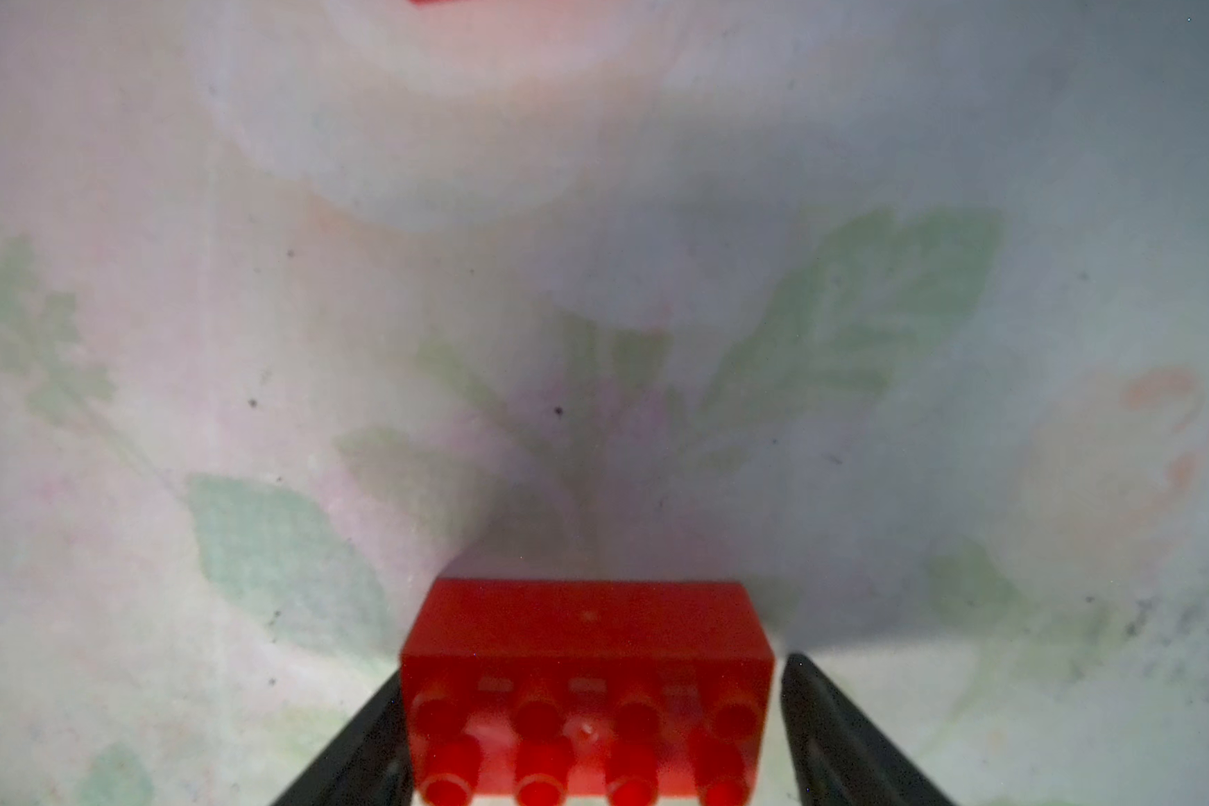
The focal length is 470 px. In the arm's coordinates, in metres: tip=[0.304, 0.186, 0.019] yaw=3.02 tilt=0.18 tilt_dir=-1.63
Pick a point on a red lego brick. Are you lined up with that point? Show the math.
Red lego brick: pixel (573, 688)
Spot straight below the gripper: (595, 677)
Offset right in the image ≈ -0.003 m
Offset up in the image ≈ 0.013 m (measured parallel to the ground, though from here the point appears below the landing spot)
Image right, in the arm's axes = (cos(yaw), sin(yaw)) = (cos(3.02), sin(3.02)) = (-0.993, 0.121)
Image up, in the arm's axes = (-sin(yaw), cos(yaw)) = (-0.121, -0.993)
Move = offset right × image right + offset up × image up = -0.003 × (-0.993, 0.121) + 0.013 × (-0.121, -0.993) = (0.001, -0.013) m
Target = tip + move = (0.304, 0.186) + (0.001, -0.013) = (0.305, 0.173) m
Distance to move = √(0.001² + (-0.013)²) = 0.013 m
Lined up (within 0.02 m)? 0.013 < 0.02, so yes
